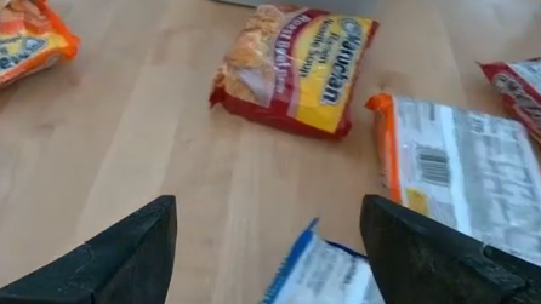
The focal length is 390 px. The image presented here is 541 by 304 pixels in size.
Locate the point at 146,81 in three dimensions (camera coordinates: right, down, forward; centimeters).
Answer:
(-10.5, -5.9, 32.2)

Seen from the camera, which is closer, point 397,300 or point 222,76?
point 397,300

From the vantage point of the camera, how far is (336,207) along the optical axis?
270 millimetres

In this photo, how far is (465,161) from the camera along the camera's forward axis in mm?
263

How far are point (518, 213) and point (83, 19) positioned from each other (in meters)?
0.38

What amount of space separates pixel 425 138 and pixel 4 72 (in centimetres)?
30.8

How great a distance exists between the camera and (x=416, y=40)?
1.281 feet

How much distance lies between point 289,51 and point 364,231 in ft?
0.73

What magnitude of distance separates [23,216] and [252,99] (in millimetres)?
175

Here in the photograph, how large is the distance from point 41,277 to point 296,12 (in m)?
0.31

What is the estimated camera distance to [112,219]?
9.66 inches

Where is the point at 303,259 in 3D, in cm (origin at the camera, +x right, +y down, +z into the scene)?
(1.7, 5.8, 21.3)

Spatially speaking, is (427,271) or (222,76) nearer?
(427,271)

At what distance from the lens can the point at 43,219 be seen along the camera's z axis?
0.24 meters

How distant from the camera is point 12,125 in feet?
0.92

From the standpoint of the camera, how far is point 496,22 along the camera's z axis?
0.42 meters

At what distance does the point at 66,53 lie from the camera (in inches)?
11.81

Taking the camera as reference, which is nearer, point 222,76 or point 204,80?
point 222,76

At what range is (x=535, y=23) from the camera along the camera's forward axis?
42.9 centimetres

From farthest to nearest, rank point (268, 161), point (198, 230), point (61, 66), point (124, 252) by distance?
point (61, 66), point (268, 161), point (198, 230), point (124, 252)

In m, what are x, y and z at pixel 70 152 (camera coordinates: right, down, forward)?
(-0.145, 0.000, 0.272)

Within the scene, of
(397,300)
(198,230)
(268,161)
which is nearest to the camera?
(397,300)

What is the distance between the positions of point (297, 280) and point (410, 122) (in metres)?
0.14
